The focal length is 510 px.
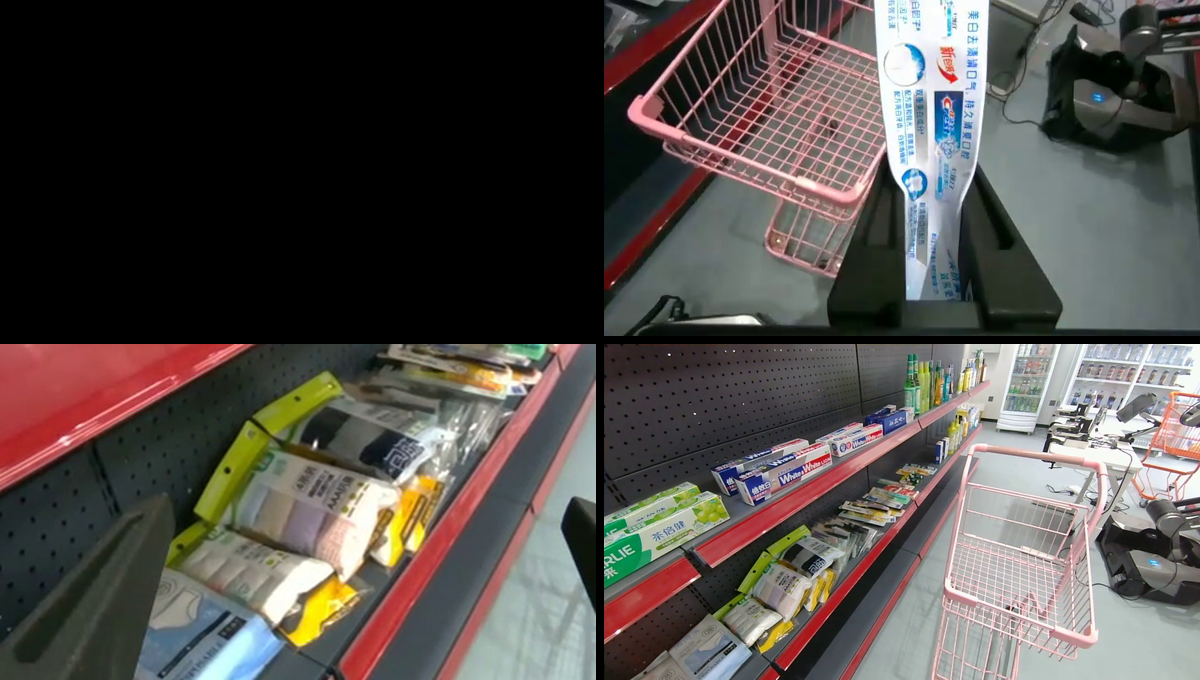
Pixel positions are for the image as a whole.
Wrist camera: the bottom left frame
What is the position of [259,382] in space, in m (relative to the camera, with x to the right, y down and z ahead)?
(-0.053, -0.187, 0.752)

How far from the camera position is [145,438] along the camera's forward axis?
62.8 cm

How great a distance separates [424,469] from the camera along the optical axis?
640 mm

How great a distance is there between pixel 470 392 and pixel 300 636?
57.4 centimetres

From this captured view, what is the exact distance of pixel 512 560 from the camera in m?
1.16

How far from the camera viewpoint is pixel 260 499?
648 mm

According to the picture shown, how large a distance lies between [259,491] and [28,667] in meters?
0.57

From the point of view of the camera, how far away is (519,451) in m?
1.37

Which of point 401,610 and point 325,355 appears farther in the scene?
point 325,355

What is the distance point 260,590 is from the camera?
21.43 inches

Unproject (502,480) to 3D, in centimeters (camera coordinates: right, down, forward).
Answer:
(53.1, -8.1, 128.8)

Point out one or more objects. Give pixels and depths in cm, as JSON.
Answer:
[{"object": "soft packets", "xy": [304, 511], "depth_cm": 61.4}]

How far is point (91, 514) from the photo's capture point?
594mm

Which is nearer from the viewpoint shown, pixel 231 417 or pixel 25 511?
pixel 25 511

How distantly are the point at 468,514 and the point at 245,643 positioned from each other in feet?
1.30

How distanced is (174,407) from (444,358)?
54.6 centimetres

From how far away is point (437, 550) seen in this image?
0.66m

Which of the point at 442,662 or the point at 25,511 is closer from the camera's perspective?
the point at 25,511
